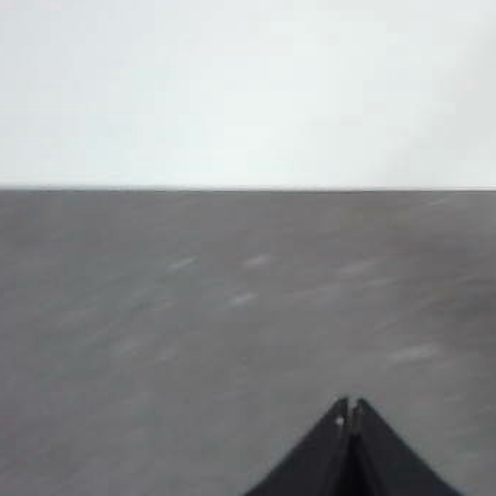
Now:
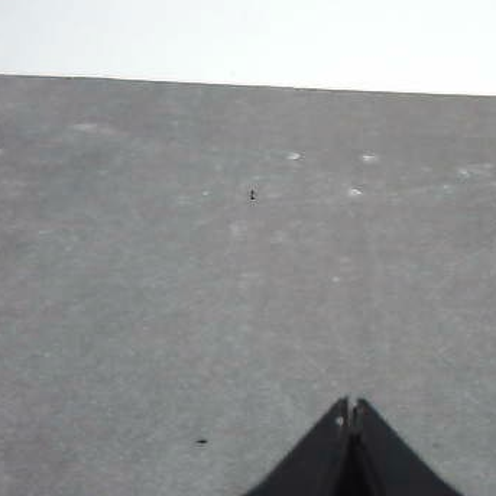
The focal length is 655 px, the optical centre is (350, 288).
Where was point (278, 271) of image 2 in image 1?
[168, 392]
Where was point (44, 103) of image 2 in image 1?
out of view
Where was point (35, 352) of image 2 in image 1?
out of view
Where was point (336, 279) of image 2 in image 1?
[228, 396]
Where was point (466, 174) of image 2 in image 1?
[353, 271]
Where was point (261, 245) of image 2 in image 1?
[150, 364]
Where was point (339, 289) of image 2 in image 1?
[231, 408]
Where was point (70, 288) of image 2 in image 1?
out of view
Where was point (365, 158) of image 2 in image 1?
[254, 260]
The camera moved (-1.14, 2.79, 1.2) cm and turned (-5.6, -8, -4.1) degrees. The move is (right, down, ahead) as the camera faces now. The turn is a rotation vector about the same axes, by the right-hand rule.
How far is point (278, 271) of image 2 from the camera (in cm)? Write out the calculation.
Same point in image 1: (168, 392)
Lens distortion: small
Corrected for the turn = (168, 392) rotated by (5.6, 8, 4.1) degrees = (260, 316)
Parallax in y = 316 − 271 = 45 px
Pixels from centre = 316 − 288 = 28 px
Depth = (focal length × move down − pixels from centre × move ahead) ÷ parallax = (655 × 2.79 − 28 × 1.2) ÷ 45 = (1827.45 − 33.6) ÷ 45 = 1793.85 ÷ 45 = 39.9 cm
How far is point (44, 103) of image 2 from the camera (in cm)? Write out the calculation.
Same point in image 1: out of view, so can't triangulate
Estimated depth ≈ 61.7 cm
